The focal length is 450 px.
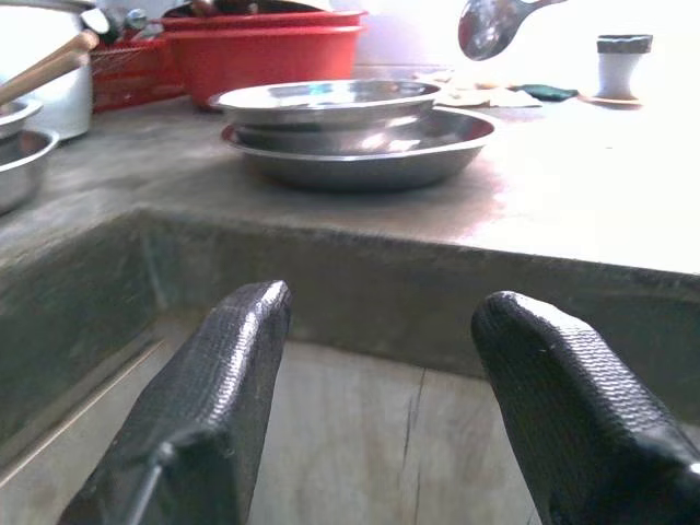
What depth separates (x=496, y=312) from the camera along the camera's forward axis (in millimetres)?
95

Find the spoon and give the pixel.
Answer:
[492, 25]

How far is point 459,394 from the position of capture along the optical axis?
0.865ft

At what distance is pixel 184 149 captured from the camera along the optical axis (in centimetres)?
37.8

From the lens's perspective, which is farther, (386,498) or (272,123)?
(386,498)

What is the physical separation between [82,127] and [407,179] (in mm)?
347

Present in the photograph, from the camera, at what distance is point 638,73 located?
0.52 m

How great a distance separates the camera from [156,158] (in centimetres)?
35.8

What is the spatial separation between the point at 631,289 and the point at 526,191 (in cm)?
9.7

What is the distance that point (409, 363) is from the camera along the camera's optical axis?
0.785 ft

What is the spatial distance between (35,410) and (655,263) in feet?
0.94

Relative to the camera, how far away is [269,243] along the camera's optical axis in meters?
0.23

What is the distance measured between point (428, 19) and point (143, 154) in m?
0.49

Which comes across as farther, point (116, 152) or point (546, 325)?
point (116, 152)

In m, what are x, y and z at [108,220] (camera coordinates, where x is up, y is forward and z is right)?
(0.023, 0.238, -0.132)

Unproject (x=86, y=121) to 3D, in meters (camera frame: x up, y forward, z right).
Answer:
(0.137, 0.430, -0.261)

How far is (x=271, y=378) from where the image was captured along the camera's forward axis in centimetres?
8.6
